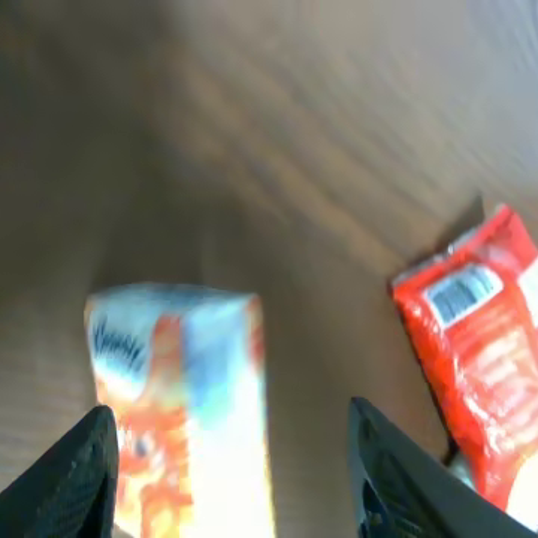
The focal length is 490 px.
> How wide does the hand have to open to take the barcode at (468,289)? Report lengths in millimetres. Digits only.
21
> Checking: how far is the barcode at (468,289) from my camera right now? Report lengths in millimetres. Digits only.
255
